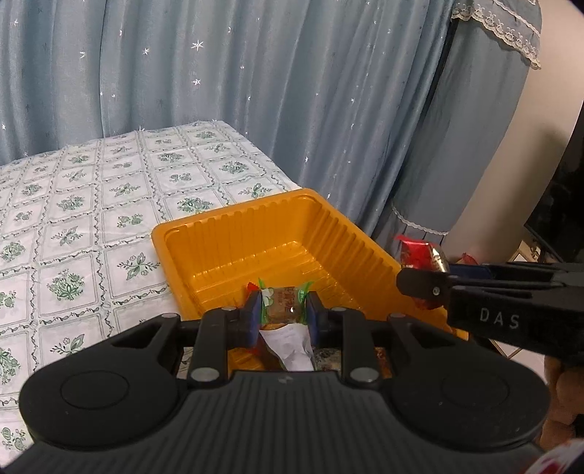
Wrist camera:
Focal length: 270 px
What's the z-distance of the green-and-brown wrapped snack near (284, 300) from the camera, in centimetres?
14.3cm
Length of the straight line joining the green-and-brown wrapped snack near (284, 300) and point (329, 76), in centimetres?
83.5cm
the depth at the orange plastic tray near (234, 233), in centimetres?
31.1cm
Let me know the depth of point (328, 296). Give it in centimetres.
31.2cm
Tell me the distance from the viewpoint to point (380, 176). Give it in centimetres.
129.9cm
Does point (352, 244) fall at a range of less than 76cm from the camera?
yep
